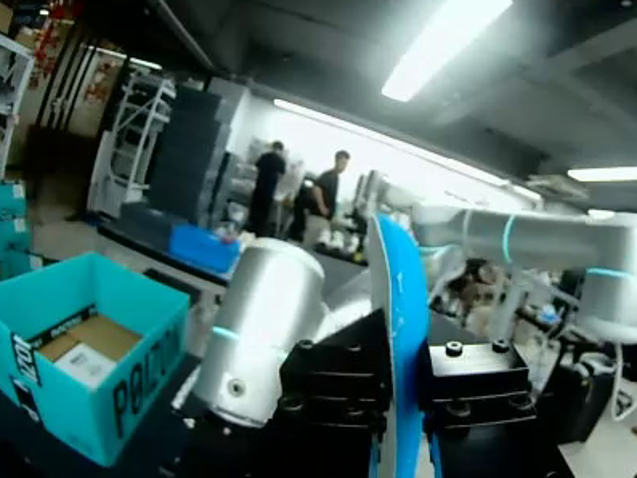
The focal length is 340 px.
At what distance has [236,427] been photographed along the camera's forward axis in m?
0.291

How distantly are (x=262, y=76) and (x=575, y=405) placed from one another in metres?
5.089

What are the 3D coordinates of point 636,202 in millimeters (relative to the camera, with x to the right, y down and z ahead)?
(5044, -403, 3671)

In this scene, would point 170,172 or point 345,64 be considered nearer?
point 170,172

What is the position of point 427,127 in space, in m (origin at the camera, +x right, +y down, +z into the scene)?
(1.508, -1.568, 4.410)

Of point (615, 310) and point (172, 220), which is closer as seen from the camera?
point (615, 310)

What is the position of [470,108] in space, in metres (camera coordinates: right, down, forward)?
(1.665, -1.454, 3.298)

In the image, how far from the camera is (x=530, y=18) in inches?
70.60

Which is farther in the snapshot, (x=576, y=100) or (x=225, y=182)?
(x=576, y=100)

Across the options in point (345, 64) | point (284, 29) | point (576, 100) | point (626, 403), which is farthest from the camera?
point (345, 64)

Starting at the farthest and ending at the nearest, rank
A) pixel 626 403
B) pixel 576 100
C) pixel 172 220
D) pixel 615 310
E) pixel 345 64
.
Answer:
pixel 345 64 → pixel 576 100 → pixel 626 403 → pixel 172 220 → pixel 615 310

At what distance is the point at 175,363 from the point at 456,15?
2231mm

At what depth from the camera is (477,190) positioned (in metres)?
4.765

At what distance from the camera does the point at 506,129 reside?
12.914 feet

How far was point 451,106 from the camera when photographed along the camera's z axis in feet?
11.566

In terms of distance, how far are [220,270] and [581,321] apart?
1474 millimetres

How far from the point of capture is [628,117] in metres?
2.016

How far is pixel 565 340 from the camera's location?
5.530 feet

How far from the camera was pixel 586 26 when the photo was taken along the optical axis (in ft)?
4.590

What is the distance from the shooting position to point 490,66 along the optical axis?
2.591 m

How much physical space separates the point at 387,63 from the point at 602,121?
2544mm

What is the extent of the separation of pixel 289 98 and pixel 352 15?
192.9 centimetres

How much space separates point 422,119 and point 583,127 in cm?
223.2
